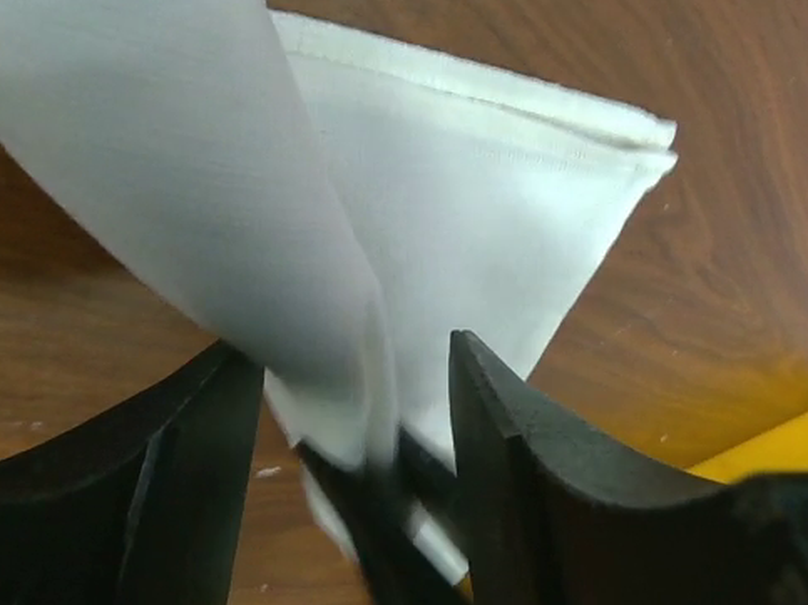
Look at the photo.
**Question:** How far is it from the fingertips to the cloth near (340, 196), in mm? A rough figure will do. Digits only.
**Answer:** 35

